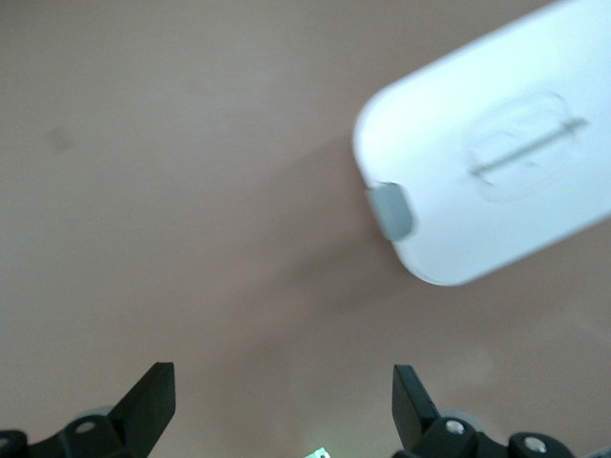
- What's the distance from my viewpoint to the surface at column 212, row 317, in cm? No need to be exact. Leave out the unit.
= 58
- Using depth, how far is the surface at column 537, row 253 from the surface at column 22, row 288, in cm? No need to be exact. Leave out the unit.
= 79
- How far is the surface at column 22, row 288 from me, looking through this camera, in cm? No need to be exact. Leave out the unit.
= 55
- Along the viewing direction, how far away is the surface at column 537, row 253, in cm? No need to be exact. Leave out the unit.
= 58
- Report the depth value at the surface at column 539, row 291. Use cm. No need to be exact. Leave out the unit.
= 60
- How far into the scene is the surface at column 431, row 363, counting from the camera, in cm? No need to be exact. Leave out the unit.
= 62
- How far is the surface at column 432, row 367 from where the picture was taken, in cm? No need to be exact. Leave out the unit.
= 63
- Distance of the surface at column 183, row 344 from the lens, in cm? No need to be exact. Leave out the unit.
= 59
